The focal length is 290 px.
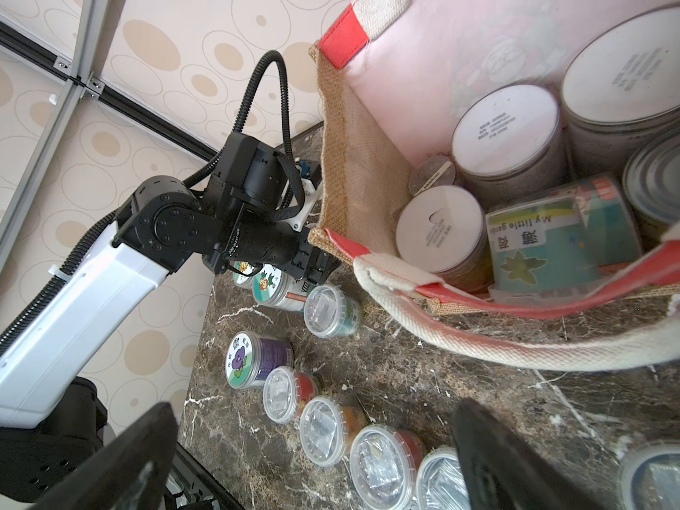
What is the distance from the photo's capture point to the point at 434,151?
1.190 ft

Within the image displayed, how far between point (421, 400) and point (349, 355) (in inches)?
4.55

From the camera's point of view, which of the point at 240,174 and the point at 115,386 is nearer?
the point at 240,174

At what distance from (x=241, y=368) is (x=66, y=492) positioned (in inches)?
16.32

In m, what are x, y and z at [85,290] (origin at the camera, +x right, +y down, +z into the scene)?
(-0.211, 0.027, 0.217)

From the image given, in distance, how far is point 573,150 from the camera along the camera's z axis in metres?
0.269

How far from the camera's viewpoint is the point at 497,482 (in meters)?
0.080

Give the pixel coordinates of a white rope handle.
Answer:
[481, 344]

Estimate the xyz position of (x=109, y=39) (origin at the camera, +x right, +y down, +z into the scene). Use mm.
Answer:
(-467, -406, 531)

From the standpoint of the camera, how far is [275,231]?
13.06 inches

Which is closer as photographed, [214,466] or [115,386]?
[214,466]

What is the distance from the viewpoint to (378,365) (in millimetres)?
394

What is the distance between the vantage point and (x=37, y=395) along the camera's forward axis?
0.219m

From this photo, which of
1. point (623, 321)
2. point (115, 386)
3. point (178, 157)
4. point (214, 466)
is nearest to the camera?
point (623, 321)

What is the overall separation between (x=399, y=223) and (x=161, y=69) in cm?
64.1

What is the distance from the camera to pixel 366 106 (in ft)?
0.977

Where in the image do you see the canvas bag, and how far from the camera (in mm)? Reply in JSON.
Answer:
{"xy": [353, 177], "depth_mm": 224}

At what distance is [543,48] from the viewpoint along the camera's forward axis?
0.880 feet

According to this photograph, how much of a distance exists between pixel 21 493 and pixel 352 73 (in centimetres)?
46.0
